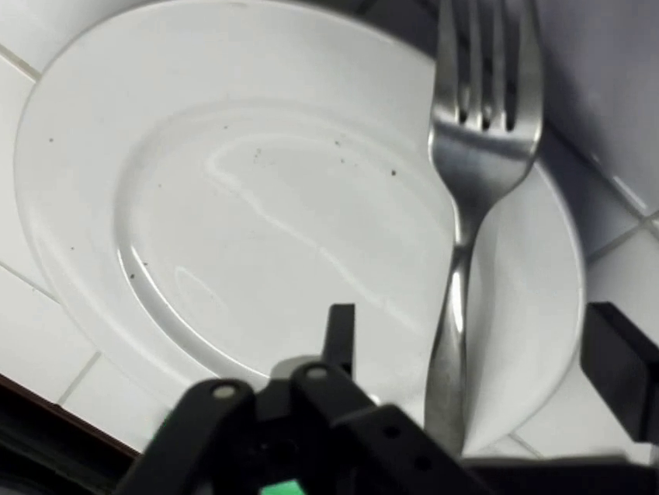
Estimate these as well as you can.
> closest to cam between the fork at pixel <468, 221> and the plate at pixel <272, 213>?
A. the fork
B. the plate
A
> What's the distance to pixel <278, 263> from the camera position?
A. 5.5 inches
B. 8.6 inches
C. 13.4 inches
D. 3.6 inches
B
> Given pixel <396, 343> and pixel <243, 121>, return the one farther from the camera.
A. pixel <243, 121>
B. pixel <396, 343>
B
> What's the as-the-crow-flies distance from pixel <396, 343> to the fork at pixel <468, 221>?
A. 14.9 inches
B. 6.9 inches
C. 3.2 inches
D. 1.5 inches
C
